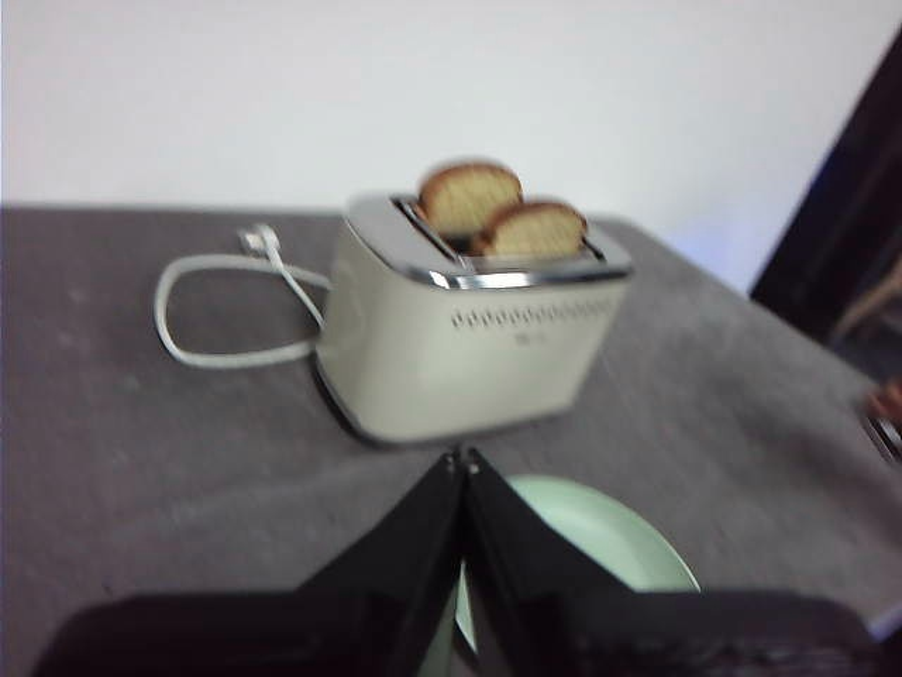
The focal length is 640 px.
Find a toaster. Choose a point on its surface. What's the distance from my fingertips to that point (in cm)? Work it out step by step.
Where the fingertips would meet: at (460, 468), depth ≈ 13.3 cm
Toaster: at (465, 346), depth ≈ 48.9 cm
Ahead = object depth − fingertip depth = 48.9 − 13.3 = 35.6 cm
Right of the fingertips ≈ 0.4 cm
Down from the fingertips ≈ -2.1 cm
Distance = √(ahead² + right² + down²) = √(35.6² + 0.4² + (-2.1)²) = 35.7 cm
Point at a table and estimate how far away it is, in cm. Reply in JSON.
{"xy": [213, 302], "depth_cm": 65.8}
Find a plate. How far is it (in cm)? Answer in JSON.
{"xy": [606, 529], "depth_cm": 51.5}
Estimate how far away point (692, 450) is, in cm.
67.0
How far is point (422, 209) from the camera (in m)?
0.53
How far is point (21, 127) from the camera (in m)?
0.67
